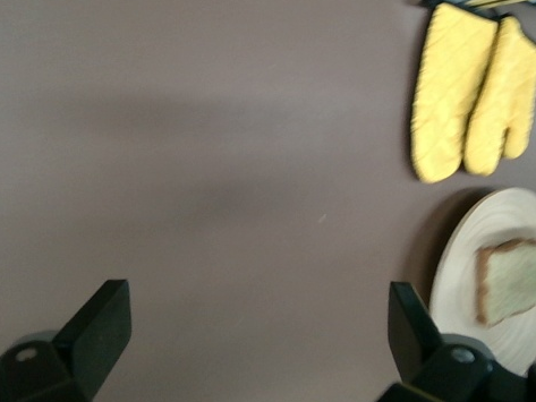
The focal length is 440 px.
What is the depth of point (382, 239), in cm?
55.4
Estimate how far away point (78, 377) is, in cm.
11.6
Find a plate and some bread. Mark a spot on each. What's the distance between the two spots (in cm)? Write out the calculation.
Plate: pixel (511, 213), depth ≈ 69.3 cm
Bread: pixel (511, 289), depth ≈ 66.5 cm
Offset across the image ≈ 11.2 cm
Depth offset = 69.3 − 66.5 = 2.8 cm
Straight-line distance = √(offset across the image² + depth offset²) = √(11.2² + 2.8²) = 11.5 cm
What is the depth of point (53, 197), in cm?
35.7
